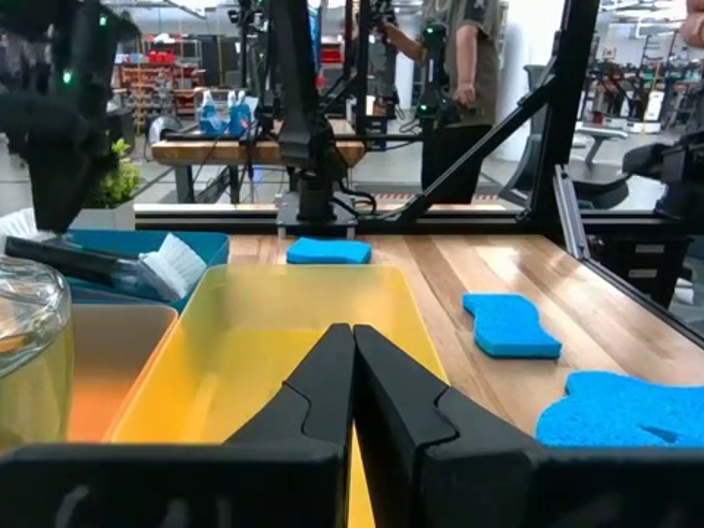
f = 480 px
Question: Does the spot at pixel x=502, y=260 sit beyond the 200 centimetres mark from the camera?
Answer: no

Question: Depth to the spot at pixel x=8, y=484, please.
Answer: About 3.3 centimetres.

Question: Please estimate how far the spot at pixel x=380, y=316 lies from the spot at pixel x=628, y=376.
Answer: Somewhere around 21.8 centimetres.

